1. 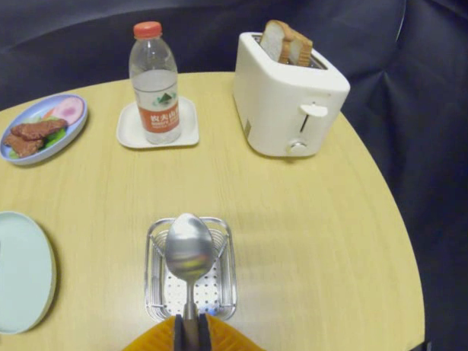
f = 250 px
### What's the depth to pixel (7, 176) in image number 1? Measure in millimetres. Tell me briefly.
Approximately 318 mm.

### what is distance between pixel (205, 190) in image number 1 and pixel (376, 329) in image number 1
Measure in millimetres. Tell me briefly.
Just about 360 mm.

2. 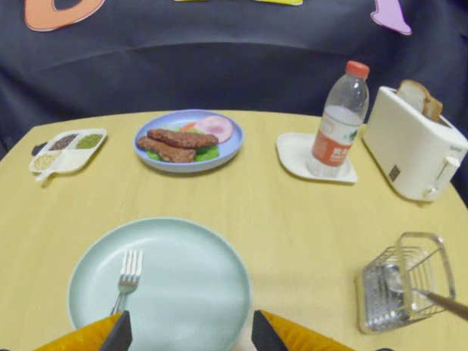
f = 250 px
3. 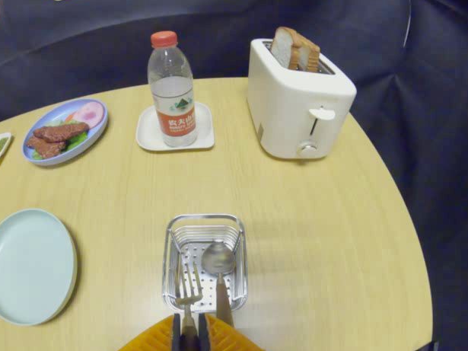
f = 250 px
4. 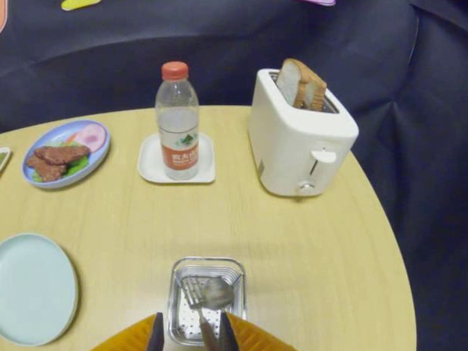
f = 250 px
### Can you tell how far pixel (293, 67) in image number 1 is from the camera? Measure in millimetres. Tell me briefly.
Depth: 276 mm.

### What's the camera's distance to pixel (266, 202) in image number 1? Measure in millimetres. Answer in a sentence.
That's 349 mm.

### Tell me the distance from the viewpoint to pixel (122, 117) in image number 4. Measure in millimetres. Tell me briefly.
564 mm from the camera.

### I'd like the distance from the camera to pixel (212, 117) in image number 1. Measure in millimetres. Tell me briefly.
About 454 mm.

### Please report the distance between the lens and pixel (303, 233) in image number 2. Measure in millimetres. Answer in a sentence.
That's 329 mm.

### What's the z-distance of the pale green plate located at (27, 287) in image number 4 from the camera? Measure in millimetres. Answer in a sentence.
It's roughly 235 mm from the lens.

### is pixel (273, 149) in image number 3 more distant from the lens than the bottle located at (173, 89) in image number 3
Yes

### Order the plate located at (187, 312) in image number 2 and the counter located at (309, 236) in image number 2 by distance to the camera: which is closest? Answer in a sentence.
The plate is nearer the lens.

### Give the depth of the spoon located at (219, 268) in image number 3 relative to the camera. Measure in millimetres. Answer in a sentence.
It's about 259 mm away.

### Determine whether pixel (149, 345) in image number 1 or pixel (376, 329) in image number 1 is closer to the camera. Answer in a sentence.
Pixel (149, 345) in image number 1 is closest.

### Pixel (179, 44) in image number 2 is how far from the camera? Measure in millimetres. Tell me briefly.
Depth: 564 mm.

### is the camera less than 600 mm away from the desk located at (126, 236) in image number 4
Yes

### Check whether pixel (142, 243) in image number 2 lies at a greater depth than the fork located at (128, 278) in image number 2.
Yes

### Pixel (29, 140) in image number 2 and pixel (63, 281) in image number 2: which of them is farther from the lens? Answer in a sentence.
It would be pixel (29, 140) in image number 2.

